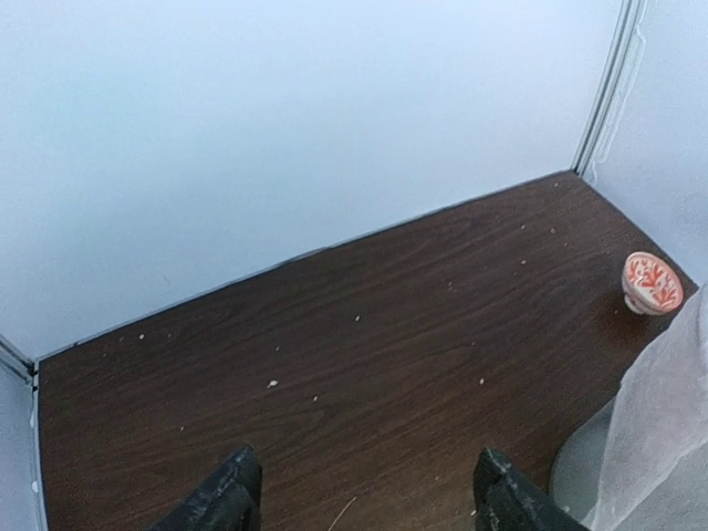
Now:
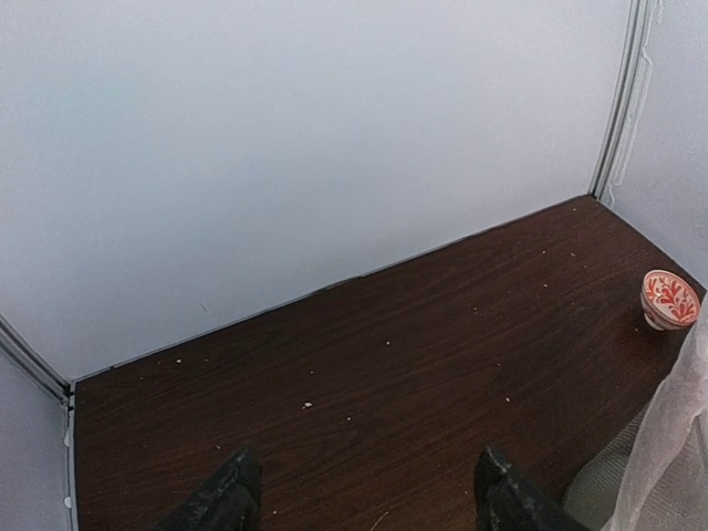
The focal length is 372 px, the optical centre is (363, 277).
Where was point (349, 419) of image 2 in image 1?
[315, 399]
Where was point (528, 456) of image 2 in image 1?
[501, 441]
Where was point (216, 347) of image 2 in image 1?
[180, 322]
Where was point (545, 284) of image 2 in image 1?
[524, 261]
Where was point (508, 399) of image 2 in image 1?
[482, 381]
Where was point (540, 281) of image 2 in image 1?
[518, 257]
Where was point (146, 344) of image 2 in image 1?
[109, 319]
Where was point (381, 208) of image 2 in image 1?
[353, 176]
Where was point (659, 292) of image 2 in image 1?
[641, 275]
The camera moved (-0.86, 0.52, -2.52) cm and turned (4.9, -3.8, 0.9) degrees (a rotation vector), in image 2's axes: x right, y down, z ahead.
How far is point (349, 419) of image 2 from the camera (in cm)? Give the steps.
Same point in image 1: (315, 399)
Lens distortion: too large to triangulate
Depth by eye ≈ 42.8 cm
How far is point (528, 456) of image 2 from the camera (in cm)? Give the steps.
Same point in image 1: (501, 441)
Lens distortion: too large to triangulate
Depth by eye ≈ 37.3 cm
